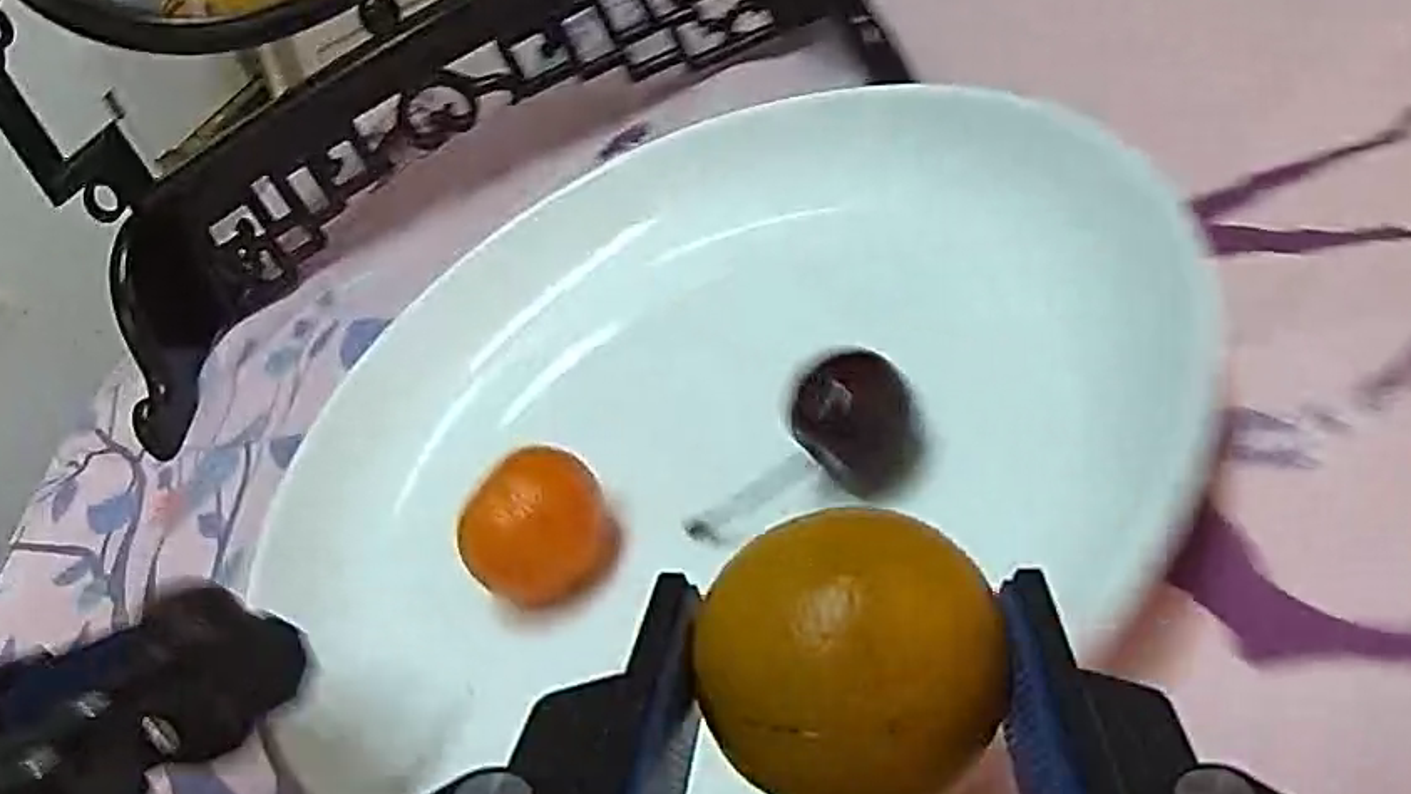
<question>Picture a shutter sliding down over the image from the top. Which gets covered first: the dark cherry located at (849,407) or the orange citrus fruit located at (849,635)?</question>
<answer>The dark cherry.</answer>
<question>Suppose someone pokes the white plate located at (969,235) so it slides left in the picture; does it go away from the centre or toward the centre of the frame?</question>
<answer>Toward the centre.</answer>
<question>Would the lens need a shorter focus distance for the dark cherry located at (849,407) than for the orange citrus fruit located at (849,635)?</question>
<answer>No.</answer>
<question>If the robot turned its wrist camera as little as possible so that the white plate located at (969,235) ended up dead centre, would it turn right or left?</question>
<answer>Right.</answer>
